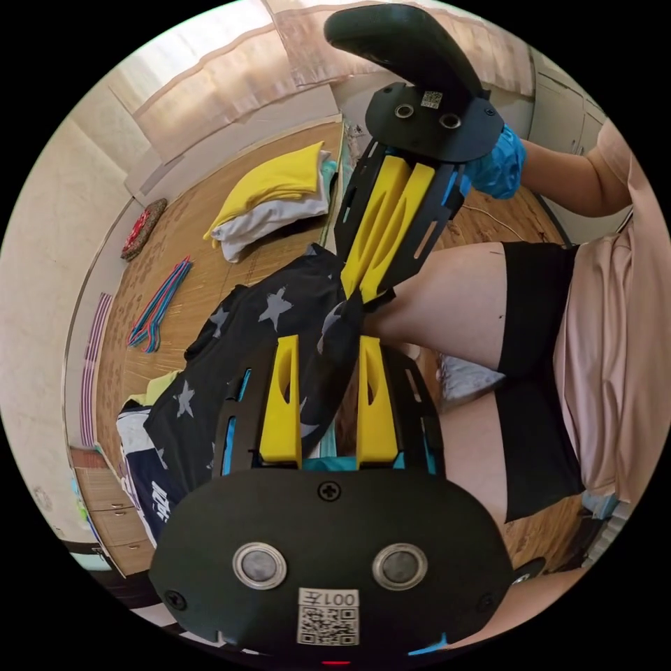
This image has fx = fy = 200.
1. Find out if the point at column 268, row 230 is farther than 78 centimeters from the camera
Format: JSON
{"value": false}
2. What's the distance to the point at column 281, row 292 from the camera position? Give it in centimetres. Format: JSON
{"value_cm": 32.1}
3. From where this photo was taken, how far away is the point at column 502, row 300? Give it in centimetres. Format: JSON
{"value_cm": 19.8}
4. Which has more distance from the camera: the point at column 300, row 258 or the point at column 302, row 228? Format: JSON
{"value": "point at column 302, row 228"}
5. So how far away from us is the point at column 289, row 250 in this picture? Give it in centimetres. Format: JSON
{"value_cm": 40.7}
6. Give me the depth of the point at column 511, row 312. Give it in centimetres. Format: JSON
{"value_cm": 19.0}
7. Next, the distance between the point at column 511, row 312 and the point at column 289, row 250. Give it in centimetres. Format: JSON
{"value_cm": 43.0}
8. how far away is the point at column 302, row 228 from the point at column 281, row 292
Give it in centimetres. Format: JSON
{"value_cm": 21.0}
